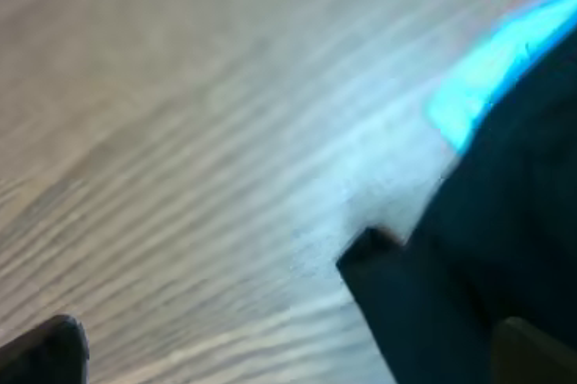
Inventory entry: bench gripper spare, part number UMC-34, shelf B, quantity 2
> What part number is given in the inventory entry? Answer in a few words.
UMC-34
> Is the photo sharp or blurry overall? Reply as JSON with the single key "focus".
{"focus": "blurry"}
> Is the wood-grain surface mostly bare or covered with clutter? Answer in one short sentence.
The wood-grain surface is mostly bare.
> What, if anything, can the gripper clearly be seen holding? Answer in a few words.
Nothing that can be clearly seen
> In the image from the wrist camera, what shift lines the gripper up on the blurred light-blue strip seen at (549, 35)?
10.3 centimetres right; 3.2 centimetres up
